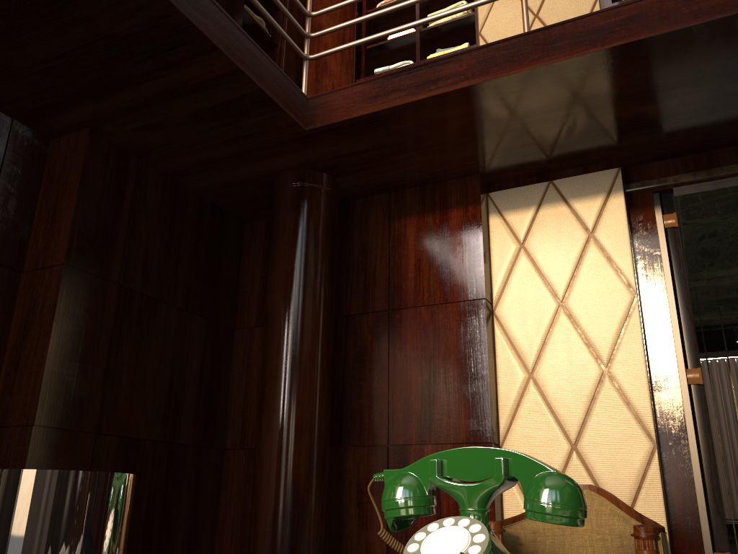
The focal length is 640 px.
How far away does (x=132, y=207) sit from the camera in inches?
111

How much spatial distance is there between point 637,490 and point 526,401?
20.4 inches

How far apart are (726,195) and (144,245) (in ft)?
9.60

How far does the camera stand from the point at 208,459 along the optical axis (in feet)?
9.95

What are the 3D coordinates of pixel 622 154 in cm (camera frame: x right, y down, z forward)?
(111, -53, 280)

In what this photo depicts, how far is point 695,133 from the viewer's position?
2633 millimetres

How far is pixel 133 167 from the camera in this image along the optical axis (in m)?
2.85

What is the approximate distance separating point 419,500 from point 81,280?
227 centimetres

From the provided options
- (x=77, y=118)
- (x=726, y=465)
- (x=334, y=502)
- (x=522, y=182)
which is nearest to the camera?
(x=77, y=118)

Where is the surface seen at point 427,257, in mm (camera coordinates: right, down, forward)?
(272, -92, 2963)

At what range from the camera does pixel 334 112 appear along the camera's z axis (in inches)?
103

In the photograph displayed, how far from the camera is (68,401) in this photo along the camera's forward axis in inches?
93.9

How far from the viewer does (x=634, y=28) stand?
2.14 meters

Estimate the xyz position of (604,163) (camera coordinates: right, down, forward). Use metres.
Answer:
(1.05, -0.51, 2.86)

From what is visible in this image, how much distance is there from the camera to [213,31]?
218 centimetres

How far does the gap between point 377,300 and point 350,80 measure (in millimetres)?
1446

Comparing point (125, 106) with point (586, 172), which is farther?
point (586, 172)

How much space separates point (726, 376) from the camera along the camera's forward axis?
404 centimetres

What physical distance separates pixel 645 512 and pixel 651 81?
1570mm

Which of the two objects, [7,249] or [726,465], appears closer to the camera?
[7,249]

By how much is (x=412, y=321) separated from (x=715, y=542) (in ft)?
4.70

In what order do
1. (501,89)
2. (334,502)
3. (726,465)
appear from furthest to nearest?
(726,465) > (334,502) > (501,89)

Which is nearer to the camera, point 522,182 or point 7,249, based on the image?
point 7,249
